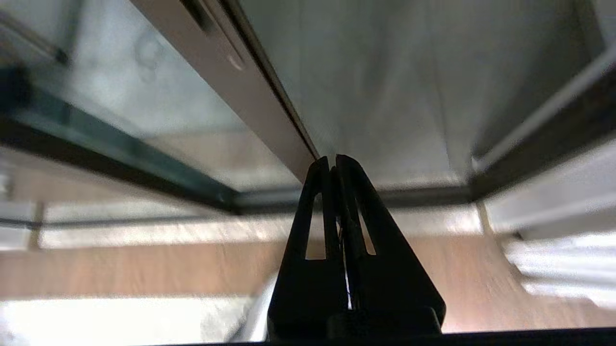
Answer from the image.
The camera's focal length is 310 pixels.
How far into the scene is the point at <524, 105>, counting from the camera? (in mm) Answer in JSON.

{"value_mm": 1229}

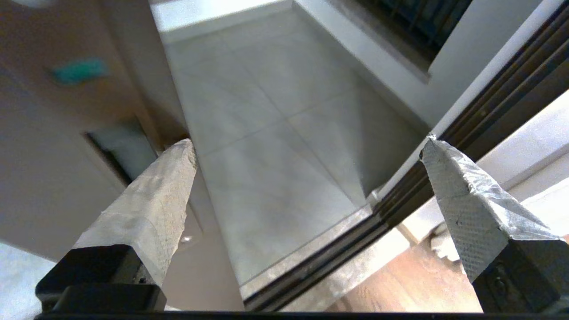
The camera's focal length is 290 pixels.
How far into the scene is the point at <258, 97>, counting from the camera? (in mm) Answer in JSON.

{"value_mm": 1566}

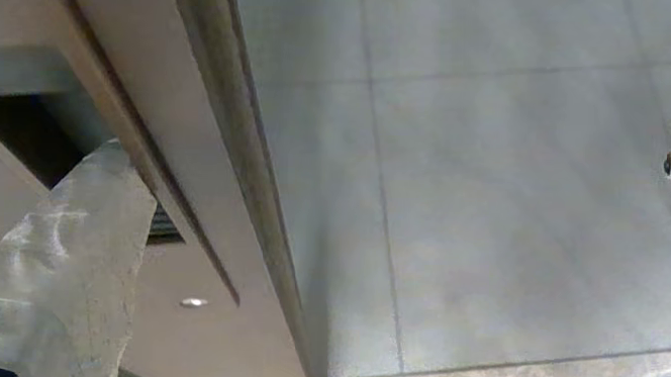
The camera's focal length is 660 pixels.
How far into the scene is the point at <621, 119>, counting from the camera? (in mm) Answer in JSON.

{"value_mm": 1344}

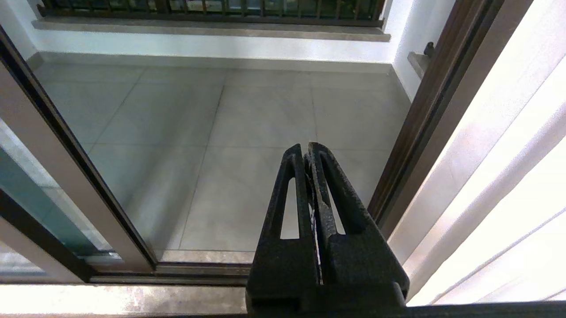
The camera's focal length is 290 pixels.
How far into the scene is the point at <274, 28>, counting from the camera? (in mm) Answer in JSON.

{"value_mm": 1883}

